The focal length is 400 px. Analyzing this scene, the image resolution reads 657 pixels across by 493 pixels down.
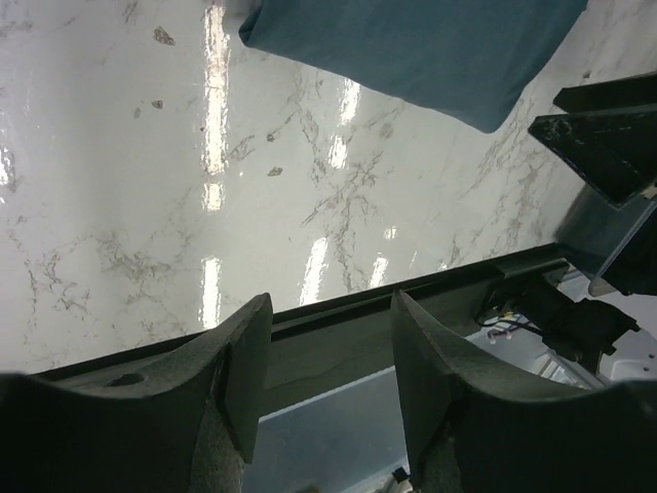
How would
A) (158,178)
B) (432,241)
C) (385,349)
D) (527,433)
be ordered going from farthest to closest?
(385,349)
(432,241)
(158,178)
(527,433)

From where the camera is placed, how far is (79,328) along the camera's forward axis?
268 millimetres

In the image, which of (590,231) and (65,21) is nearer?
(65,21)

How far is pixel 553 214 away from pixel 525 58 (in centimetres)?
30.0

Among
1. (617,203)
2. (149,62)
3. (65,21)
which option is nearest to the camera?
(65,21)

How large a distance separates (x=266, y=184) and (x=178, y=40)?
4.07 inches

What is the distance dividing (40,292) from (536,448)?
27.9 cm

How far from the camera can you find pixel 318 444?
555mm

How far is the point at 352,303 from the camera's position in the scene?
0.418 metres

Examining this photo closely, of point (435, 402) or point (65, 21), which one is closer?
point (435, 402)

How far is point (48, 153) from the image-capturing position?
0.202 metres

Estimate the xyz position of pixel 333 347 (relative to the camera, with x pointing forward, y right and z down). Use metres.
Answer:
(0.437, -0.002, 0.108)

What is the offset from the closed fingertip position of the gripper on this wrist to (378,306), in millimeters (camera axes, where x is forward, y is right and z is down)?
(298, 50, 46)

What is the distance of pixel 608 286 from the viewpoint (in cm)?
55.0

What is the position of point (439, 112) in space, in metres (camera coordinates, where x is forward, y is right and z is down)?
(0.325, 0.085, -0.110)

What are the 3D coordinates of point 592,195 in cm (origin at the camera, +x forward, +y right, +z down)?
(54.6, 35.4, -7.2)

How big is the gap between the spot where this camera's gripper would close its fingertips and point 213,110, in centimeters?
14.5

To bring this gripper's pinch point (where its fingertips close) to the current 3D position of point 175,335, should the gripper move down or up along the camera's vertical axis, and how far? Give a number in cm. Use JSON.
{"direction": "down", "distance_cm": 5.0}

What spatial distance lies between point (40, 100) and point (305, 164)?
15.4 cm

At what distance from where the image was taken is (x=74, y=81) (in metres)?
0.190

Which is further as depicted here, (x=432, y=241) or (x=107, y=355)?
(x=432, y=241)

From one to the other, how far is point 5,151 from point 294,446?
1.513 ft

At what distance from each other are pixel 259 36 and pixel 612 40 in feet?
1.218

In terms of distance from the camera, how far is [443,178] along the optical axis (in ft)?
1.229

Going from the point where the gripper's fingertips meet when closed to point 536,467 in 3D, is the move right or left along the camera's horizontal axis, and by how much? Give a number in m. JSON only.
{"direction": "right", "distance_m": 0.026}

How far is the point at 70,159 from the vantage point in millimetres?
208

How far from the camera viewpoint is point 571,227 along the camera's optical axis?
56.7 centimetres
